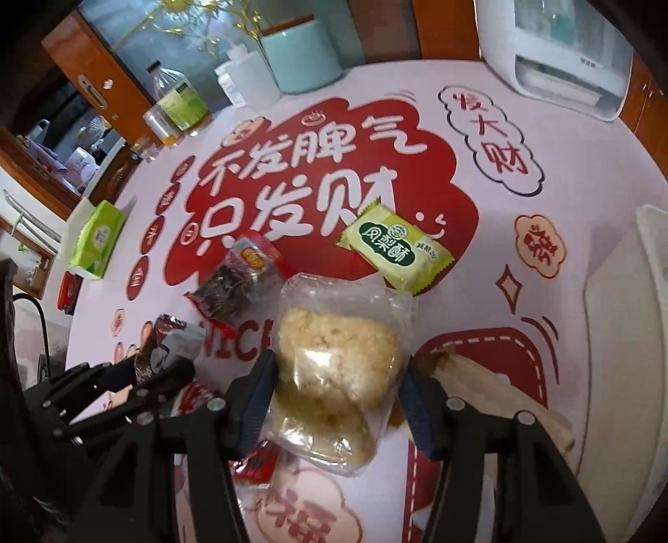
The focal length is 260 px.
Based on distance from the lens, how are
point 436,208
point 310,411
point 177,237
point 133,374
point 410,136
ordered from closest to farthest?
point 310,411 < point 133,374 < point 436,208 < point 410,136 < point 177,237

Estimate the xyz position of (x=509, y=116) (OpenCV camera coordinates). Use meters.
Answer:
(0.211, -0.206, 0.200)

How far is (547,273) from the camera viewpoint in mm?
137

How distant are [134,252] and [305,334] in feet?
1.14

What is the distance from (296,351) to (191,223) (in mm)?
244

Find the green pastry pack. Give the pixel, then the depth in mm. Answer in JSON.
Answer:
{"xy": [397, 251], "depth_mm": 157}

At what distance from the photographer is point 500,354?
131mm

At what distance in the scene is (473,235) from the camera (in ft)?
0.54

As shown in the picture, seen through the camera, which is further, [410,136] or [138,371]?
[410,136]

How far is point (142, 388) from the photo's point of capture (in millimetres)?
106

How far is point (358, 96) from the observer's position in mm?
279

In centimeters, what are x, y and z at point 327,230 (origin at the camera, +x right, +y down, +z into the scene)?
(-0.5, -4.6, 20.0)

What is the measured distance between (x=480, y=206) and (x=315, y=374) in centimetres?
17.3

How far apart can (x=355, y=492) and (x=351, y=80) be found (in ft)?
1.63

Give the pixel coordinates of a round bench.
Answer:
[585,138]

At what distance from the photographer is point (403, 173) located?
20.3 centimetres

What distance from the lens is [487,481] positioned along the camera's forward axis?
0.304ft

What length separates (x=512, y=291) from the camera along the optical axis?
0.465ft

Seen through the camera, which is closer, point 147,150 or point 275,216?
point 275,216
